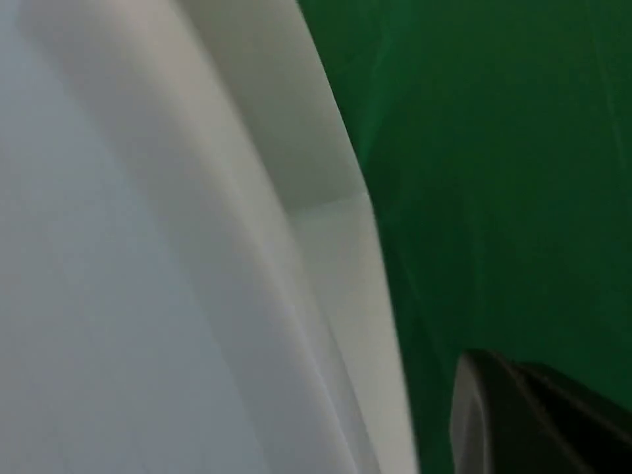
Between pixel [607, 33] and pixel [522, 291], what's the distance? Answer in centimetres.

about 29.9 cm

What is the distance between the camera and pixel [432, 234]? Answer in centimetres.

about 70.5 cm

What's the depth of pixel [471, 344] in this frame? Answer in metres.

about 0.776 m

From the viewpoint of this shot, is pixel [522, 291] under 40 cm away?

no

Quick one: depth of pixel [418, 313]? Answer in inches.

about 29.9 in

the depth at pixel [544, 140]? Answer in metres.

about 0.642 m

